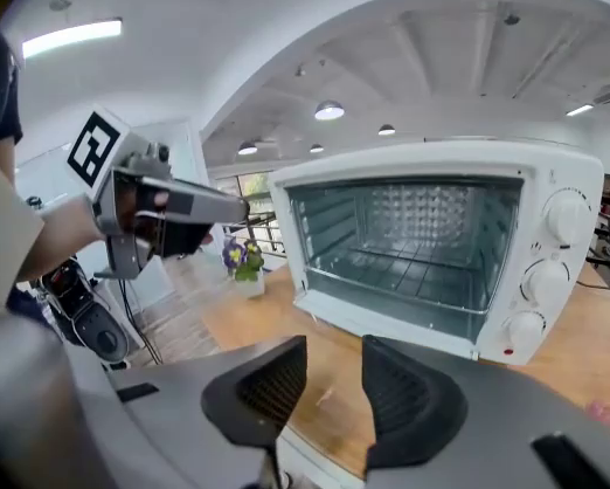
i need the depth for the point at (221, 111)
72.7 inches

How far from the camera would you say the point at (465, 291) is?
9.6 inches

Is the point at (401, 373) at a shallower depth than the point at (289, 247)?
yes

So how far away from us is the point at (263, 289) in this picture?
17.7 inches

